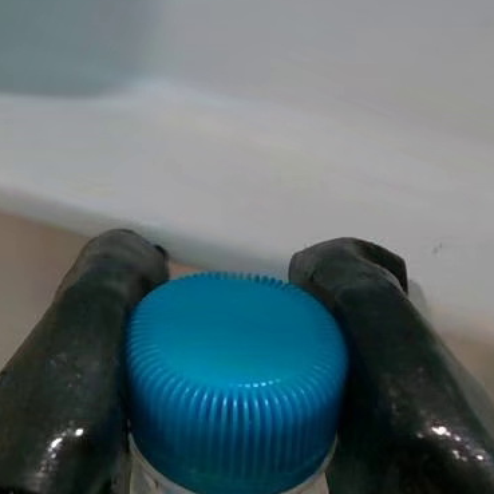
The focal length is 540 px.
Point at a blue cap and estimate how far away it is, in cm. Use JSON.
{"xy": [236, 358], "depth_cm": 6.6}
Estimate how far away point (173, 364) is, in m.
0.065
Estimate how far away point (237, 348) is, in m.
0.067
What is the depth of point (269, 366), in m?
0.065
